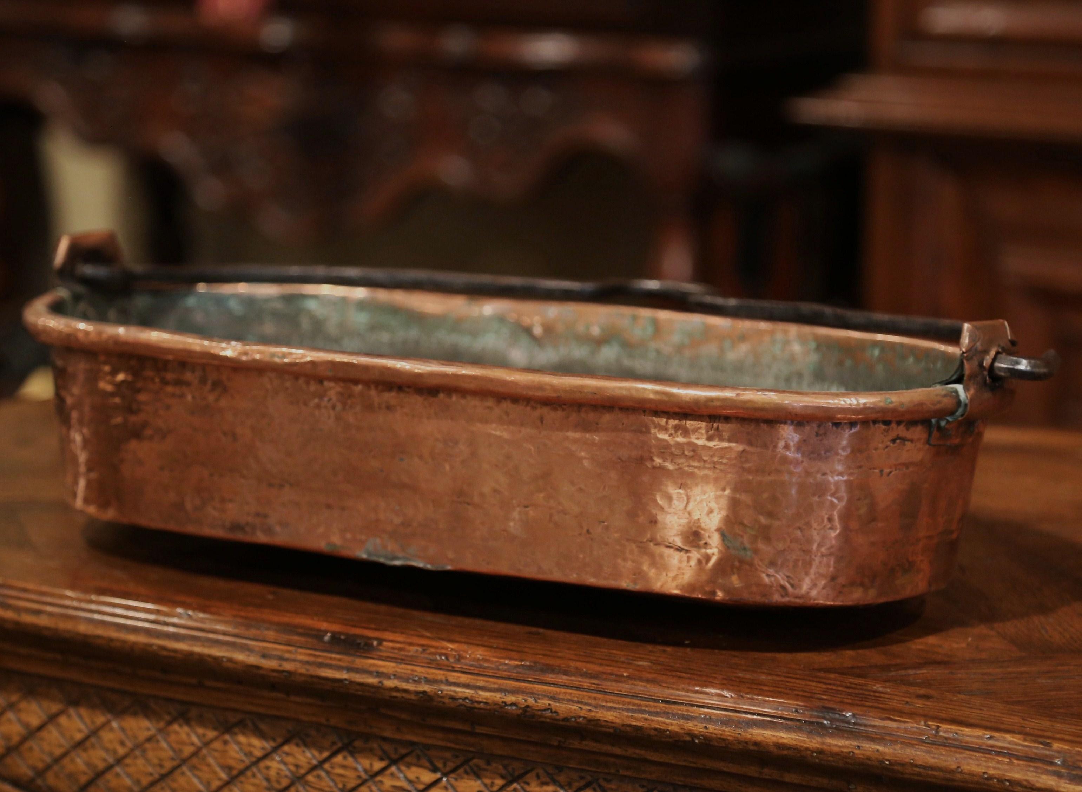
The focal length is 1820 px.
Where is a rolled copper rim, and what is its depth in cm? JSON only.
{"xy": [498, 377], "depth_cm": 86.3}
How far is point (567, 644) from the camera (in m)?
0.90
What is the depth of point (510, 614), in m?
0.93
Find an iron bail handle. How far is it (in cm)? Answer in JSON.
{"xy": [121, 276], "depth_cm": 107.4}
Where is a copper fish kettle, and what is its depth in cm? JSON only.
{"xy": [525, 423], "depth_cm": 87.0}
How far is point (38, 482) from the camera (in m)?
1.11
